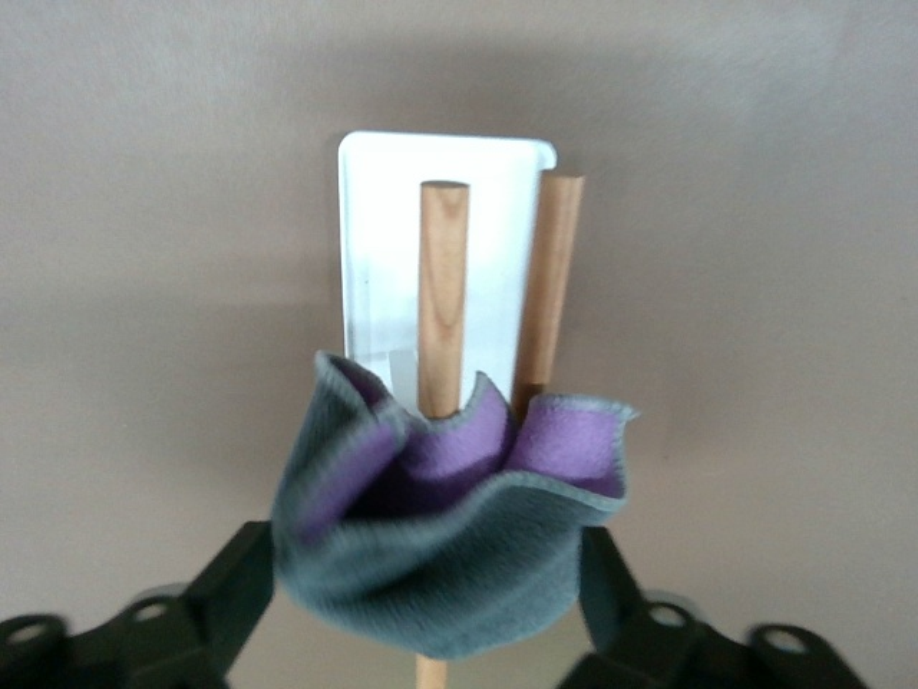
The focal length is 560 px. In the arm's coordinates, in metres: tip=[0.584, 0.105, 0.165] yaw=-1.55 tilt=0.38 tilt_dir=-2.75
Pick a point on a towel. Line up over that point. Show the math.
Towel: pixel (446, 559)
Spot straight below the gripper: (422, 512)
Gap right in the image ~ 0.007 m
Gap up in the image ~ -0.018 m
Image right, in the arm's axes = (cos(yaw), sin(yaw)) = (cos(-1.55), sin(-1.55)) = (0.021, -1.000)
Image up, in the arm's axes = (-sin(yaw), cos(yaw)) = (1.000, 0.021)
Move = gap right * image right + gap up * image up = 0.007 * (0.021, -1.000) + (-0.018) * (1.000, 0.021) = (-0.018, -0.007) m
Target = tip + move = (0.584, 0.105) + (-0.018, -0.007) = (0.566, 0.098) m
Distance to move = sqrt((-0.018)**2 + (-0.007)**2) = 0.019 m
Already lined up (within 0.02 m)? 0.019 < 0.02, so yes
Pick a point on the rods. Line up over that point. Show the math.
Rods: pixel (443, 287)
Spot straight below the gripper: (422, 512)
Gap right in the image ~ 0.010 m
Gap up in the image ~ 0.072 m
Image right, in the arm's axes = (cos(yaw), sin(yaw)) = (cos(-1.55), sin(-1.55)) = (0.021, -1.000)
Image up, in the arm's axes = (-sin(yaw), cos(yaw)) = (1.000, 0.021)
Move = gap right * image right + gap up * image up = 0.010 * (0.021, -1.000) + 0.072 * (1.000, 0.021) = (0.072, -0.008) m
Target = tip + move = (0.584, 0.105) + (0.072, -0.008) = (0.656, 0.097) m
Distance to move = sqrt(0.072**2 + (-0.008)**2) = 0.072 m
Already lined up (within 0.02 m)? 0.072 >= 0.02, so no
